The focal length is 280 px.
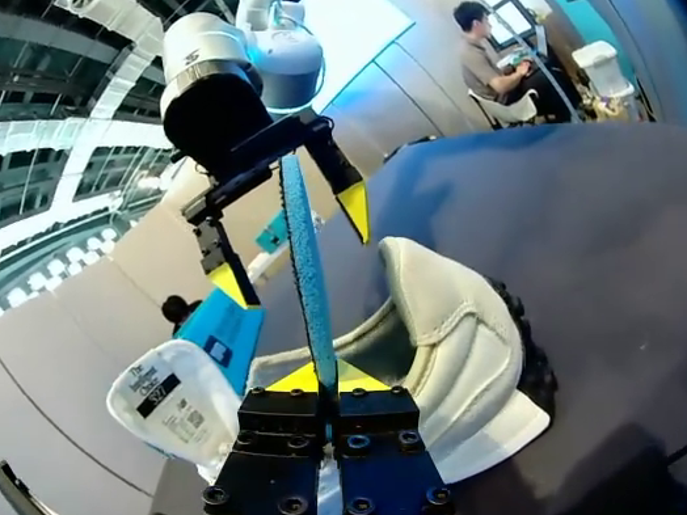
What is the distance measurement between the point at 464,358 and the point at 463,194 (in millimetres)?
314

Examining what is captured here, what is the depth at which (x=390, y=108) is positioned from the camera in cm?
187.3

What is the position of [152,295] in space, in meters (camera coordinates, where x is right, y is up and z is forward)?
(-1.706, -0.348, 2.050)

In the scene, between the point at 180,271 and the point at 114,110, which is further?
the point at 114,110

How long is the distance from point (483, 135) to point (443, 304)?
0.479 m

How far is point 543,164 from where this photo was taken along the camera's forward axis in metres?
0.249

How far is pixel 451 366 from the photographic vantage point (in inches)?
3.84

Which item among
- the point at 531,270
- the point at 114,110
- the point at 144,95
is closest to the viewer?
the point at 531,270

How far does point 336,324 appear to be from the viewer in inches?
14.54

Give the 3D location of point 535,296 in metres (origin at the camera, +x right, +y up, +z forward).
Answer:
(0.140, -0.028, 0.165)

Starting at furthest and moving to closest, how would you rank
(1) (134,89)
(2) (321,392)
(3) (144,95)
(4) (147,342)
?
1. (3) (144,95)
2. (1) (134,89)
3. (4) (147,342)
4. (2) (321,392)

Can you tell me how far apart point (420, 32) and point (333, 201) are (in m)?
1.615

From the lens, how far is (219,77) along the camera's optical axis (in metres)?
0.129

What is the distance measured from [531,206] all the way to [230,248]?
27.9 cm

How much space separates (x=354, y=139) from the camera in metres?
2.059

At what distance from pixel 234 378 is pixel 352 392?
42.5cm

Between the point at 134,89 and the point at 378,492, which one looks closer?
the point at 378,492

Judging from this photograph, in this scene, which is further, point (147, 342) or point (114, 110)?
point (114, 110)

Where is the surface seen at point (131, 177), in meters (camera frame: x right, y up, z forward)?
(-4.990, 1.903, 4.962)

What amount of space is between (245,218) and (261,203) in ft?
0.732

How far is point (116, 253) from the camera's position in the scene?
75.00 inches

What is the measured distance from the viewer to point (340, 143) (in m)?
2.093

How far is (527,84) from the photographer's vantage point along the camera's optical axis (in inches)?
46.03
